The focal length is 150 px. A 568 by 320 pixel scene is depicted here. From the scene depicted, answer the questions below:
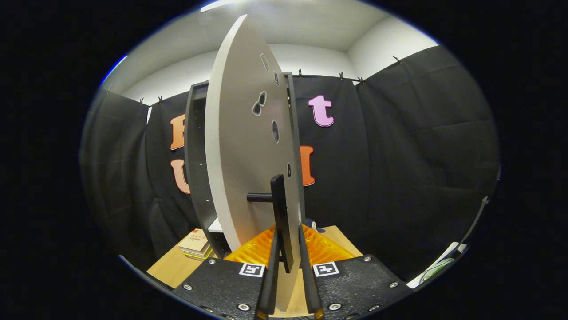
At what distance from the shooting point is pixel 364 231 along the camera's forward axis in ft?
3.694

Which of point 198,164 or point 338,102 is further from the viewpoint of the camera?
point 338,102

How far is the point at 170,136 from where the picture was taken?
78.9 centimetres

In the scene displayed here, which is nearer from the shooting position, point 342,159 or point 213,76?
point 213,76

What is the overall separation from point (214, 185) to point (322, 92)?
1.244 metres

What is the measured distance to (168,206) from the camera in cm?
78.4

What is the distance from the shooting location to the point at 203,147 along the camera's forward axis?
19.48 inches

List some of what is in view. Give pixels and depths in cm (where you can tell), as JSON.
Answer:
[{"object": "ribbed orange mat", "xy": [321, 249], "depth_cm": 8.6}, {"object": "door handle", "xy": [280, 213]}, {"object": "wooden table", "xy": [171, 266]}, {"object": "shoe cabinet door", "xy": [248, 160]}]

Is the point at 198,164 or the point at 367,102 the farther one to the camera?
the point at 367,102

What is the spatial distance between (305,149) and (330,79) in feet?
2.575

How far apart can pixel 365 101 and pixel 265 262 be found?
1.414m

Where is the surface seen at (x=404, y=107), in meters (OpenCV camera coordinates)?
(0.818, -0.475, 0.698)

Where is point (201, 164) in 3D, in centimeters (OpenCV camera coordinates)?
(-31.9, -0.5, 46.5)

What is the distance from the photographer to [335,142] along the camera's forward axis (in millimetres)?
1077

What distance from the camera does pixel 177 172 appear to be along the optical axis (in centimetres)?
80.4

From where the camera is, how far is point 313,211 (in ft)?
3.610

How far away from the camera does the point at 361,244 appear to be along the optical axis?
3.676ft

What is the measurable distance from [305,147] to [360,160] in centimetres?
47.6
